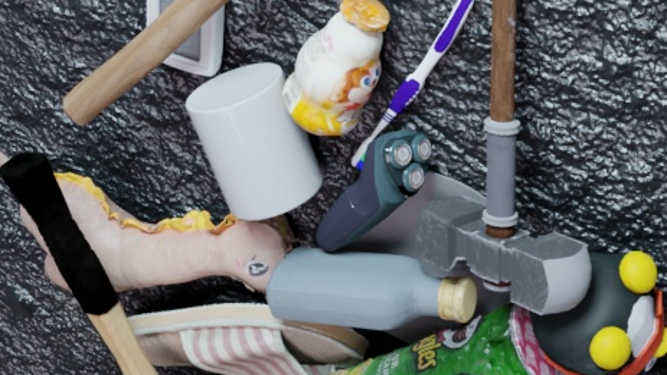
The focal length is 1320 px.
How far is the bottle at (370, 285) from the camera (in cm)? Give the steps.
Endpoints: (267, 283), (476, 301)
Actual size: about 16.6 cm
Size in the image = sqrt((476 - 267)^2 + (301 - 283)^2) = 210 px
Distance from the camera = focal length * actual size / size in the image = 1320 * 16.6 / 210 = 104.3 cm
